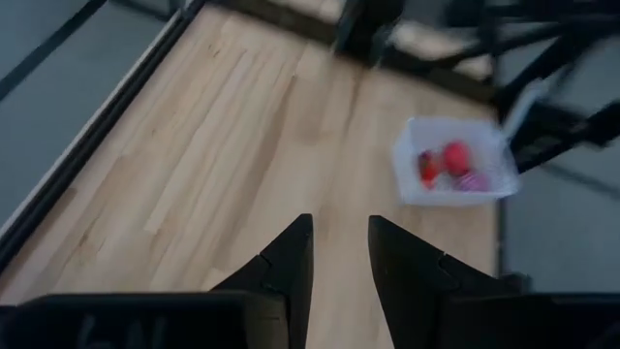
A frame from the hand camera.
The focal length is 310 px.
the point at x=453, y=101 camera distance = 28.8 inches
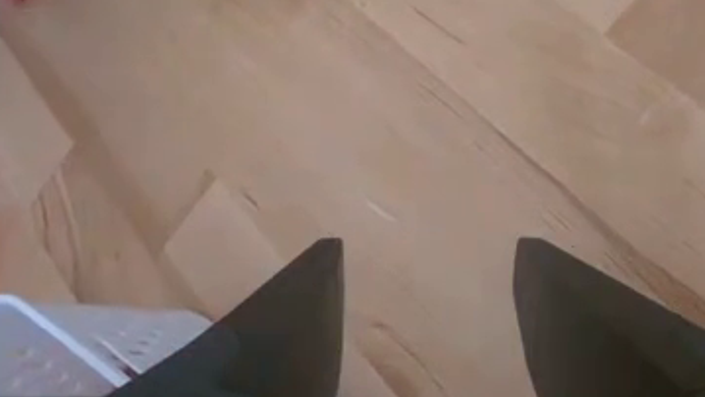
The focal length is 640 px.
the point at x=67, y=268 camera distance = 12.2 inches
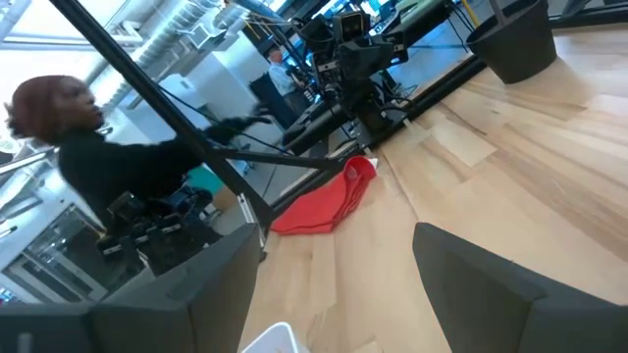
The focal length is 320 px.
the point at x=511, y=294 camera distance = 2.5 inches
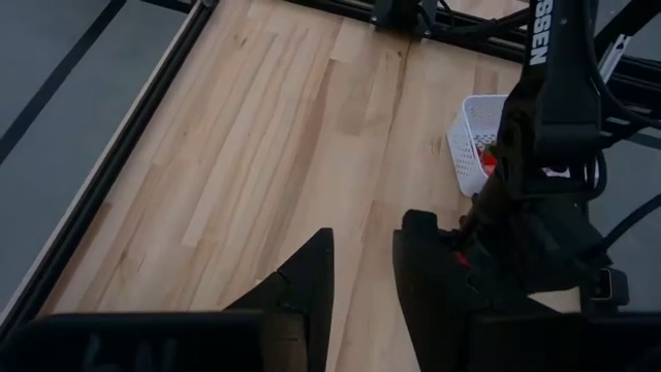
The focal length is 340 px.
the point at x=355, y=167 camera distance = 21.6 inches
